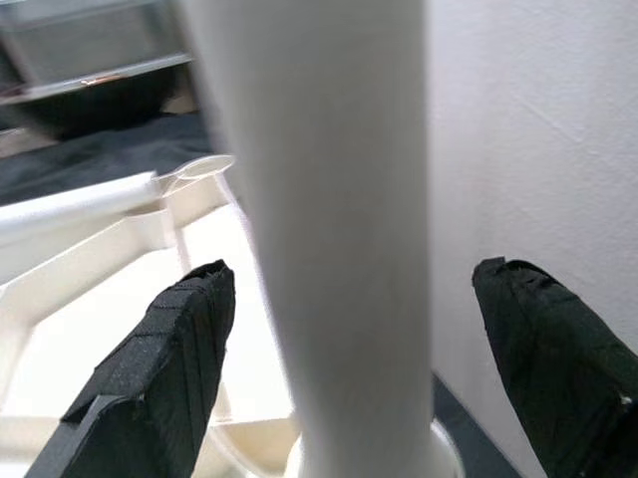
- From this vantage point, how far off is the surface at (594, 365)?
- about 6.3 cm
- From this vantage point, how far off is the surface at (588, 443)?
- about 6.4 cm
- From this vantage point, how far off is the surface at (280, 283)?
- about 7.9 cm
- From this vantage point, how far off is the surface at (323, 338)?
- about 8.5 cm
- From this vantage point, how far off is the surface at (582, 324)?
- about 7.1 cm
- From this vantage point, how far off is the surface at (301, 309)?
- about 8.1 cm
